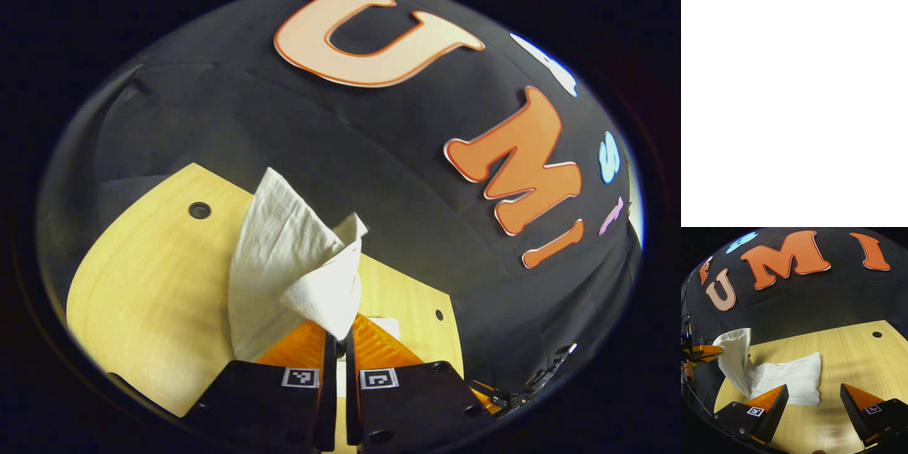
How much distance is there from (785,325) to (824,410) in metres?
0.49

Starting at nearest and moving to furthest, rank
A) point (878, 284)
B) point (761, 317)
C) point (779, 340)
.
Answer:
point (878, 284)
point (761, 317)
point (779, 340)

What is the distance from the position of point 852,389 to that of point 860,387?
0.21 metres

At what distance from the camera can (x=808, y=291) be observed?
1.306 feet

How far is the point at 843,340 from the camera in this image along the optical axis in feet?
1.44

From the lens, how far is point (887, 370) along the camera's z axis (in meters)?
0.22

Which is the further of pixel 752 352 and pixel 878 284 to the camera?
pixel 752 352

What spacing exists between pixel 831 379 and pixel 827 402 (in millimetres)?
96

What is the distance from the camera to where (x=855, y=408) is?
0.06 meters

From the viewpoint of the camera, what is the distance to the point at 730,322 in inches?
22.77

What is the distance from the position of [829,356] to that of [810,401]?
8.69 inches

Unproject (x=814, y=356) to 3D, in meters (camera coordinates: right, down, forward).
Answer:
(0.078, 0.073, 0.394)

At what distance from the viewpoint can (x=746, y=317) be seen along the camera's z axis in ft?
1.77

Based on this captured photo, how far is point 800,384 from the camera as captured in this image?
1.018ft

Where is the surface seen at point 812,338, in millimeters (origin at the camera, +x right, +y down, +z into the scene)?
(97, -11, 535)

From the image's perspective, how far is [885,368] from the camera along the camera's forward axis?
23.2 centimetres

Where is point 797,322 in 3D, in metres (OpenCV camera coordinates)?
(0.016, -0.110, 0.534)

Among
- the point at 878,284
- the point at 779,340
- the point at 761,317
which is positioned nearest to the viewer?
the point at 878,284

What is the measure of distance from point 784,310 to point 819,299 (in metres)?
0.18

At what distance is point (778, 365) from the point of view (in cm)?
44.5

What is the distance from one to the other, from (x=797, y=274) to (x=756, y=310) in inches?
11.51

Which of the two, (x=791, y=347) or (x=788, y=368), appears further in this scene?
(x=791, y=347)

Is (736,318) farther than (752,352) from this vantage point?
No
